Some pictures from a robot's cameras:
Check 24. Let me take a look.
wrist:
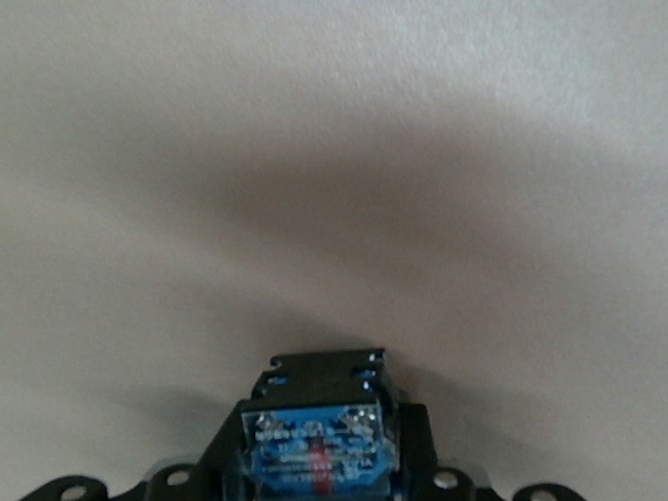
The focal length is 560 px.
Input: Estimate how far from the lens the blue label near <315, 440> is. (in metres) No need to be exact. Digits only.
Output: 0.13
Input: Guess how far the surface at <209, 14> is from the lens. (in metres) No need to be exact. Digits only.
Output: 0.14
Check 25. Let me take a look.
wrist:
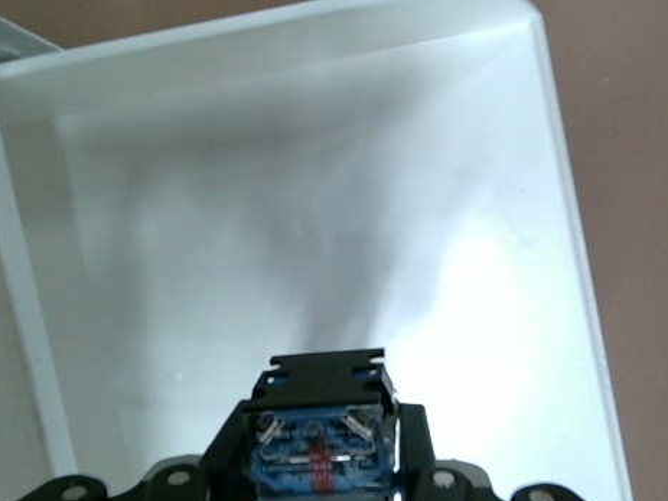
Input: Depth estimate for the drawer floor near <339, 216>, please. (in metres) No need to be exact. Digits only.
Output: 0.29
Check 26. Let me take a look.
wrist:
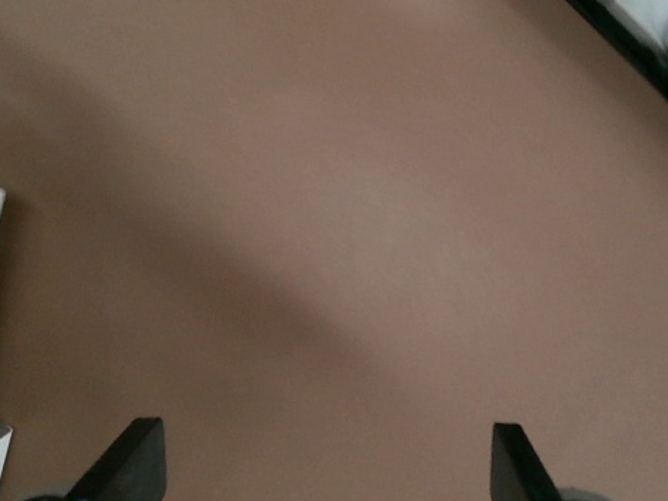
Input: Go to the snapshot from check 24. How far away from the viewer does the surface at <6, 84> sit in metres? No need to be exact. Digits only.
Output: 0.15
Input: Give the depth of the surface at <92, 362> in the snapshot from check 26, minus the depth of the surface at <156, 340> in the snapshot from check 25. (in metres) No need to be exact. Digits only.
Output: 0.19
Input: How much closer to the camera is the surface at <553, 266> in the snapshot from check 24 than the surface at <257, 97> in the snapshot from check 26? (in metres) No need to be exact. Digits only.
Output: 0.34
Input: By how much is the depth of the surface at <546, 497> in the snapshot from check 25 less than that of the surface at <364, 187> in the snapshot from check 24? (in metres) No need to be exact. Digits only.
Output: 0.04
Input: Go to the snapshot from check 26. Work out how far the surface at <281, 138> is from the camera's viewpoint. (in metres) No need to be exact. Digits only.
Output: 0.48
